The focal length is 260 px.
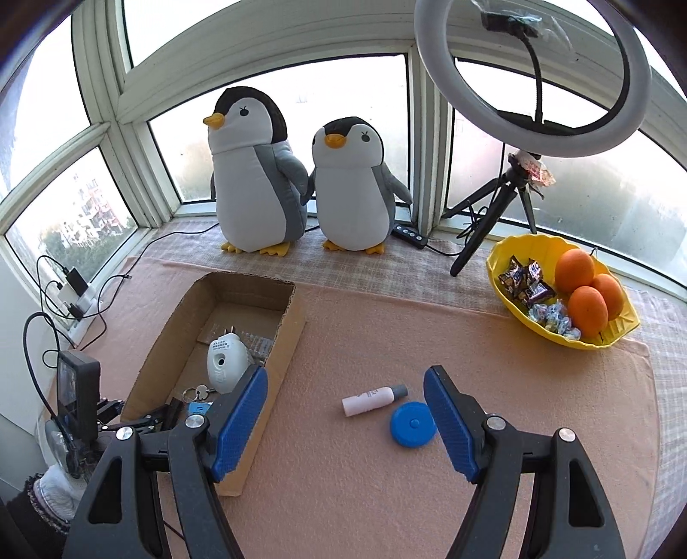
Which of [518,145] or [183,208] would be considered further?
[183,208]

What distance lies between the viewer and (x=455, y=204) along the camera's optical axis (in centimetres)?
43.3

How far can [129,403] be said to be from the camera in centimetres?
22.8

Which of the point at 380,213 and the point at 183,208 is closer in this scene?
the point at 380,213

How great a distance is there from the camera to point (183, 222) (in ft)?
1.988

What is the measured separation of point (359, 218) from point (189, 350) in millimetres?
319

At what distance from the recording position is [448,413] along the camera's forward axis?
0.266ft

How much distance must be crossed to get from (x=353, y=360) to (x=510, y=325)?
22.0 cm

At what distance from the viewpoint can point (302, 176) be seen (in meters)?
0.381

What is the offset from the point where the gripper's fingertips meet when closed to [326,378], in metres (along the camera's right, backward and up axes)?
(-0.022, -0.171, -0.057)

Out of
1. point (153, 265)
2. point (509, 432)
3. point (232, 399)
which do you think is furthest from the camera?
point (153, 265)

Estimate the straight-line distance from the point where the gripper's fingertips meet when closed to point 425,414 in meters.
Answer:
0.166

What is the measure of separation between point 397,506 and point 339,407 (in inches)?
5.04

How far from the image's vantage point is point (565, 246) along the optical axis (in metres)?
0.331

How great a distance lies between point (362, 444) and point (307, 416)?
69 mm

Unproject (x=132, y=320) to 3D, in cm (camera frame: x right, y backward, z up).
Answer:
(-41.7, -39.7, -4.2)

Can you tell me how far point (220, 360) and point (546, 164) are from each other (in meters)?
0.571

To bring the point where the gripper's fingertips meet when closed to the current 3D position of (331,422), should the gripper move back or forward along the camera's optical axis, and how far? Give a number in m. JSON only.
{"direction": "forward", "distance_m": 0.136}

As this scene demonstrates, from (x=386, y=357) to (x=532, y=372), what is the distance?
0.194 metres

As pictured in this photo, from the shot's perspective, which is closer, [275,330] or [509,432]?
[509,432]

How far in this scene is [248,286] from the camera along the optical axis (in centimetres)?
35.1

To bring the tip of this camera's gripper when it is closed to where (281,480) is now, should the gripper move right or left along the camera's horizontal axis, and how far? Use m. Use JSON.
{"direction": "left", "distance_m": 0.067}

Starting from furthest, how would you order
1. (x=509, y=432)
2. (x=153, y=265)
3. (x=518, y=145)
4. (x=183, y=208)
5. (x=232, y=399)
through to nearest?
(x=183, y=208)
(x=153, y=265)
(x=518, y=145)
(x=232, y=399)
(x=509, y=432)

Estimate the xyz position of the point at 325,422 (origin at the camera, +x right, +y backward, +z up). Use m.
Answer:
(-0.021, -0.266, -0.135)

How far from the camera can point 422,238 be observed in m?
0.431

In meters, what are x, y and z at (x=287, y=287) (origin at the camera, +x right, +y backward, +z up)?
(-0.071, -0.322, 0.014)

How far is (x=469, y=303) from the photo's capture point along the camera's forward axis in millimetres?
347
